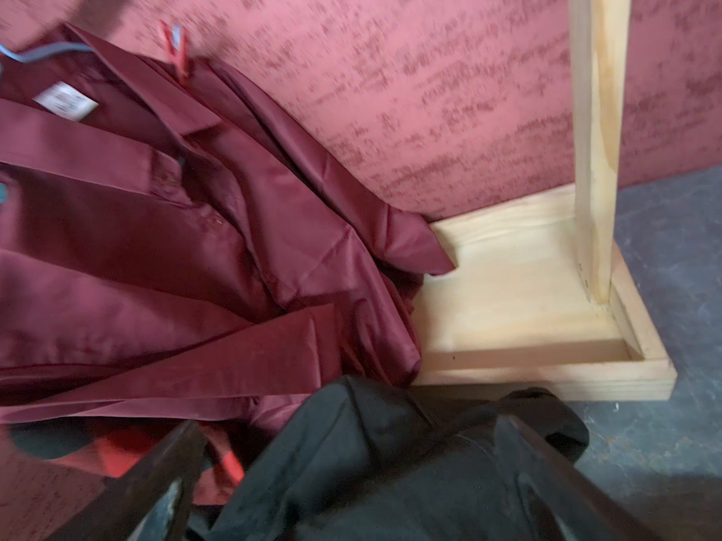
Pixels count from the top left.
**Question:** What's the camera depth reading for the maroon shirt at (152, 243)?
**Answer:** 0.268 meters

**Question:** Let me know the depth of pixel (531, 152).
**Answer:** 0.408 meters

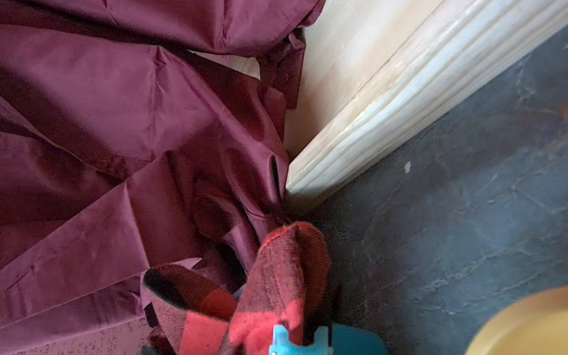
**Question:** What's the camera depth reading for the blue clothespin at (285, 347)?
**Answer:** 0.099 meters

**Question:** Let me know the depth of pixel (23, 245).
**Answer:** 0.275 meters

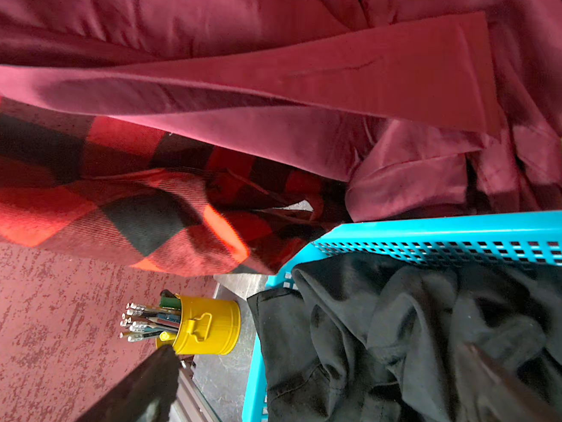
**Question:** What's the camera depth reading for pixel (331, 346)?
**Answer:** 0.279 meters

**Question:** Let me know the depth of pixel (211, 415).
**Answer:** 0.552 meters

